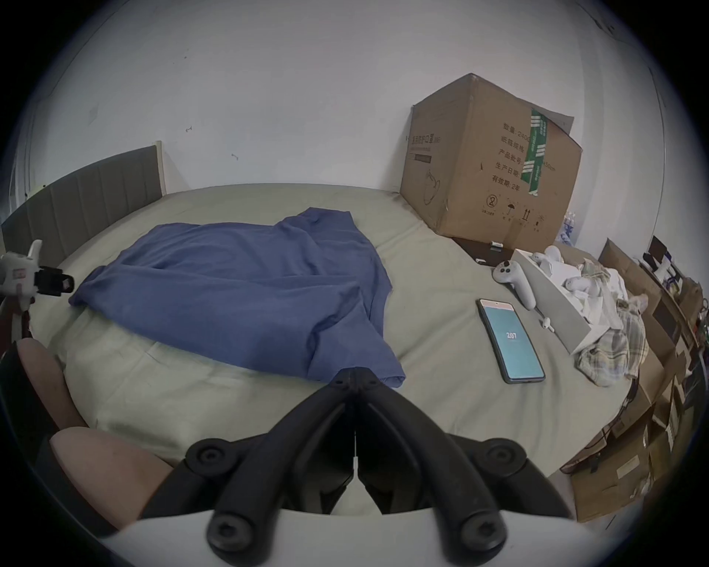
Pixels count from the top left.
Along the viewing direction, how far away is point 475,287?
(A) 66.0 inches
(B) 30.8 inches
(C) 14.4 inches
(D) 141.5 inches
Answer: C
At what distance from the camera does the large cardboard box seen at 487,164 appear?
(A) 17.5 inches
(B) 32.6 inches
(C) 9.4 inches
Answer: A
Camera distance of point 213,430?
(A) 0.5 inches
(B) 2.4 inches
(C) 1.1 inches
(D) 5.0 inches
Answer: D
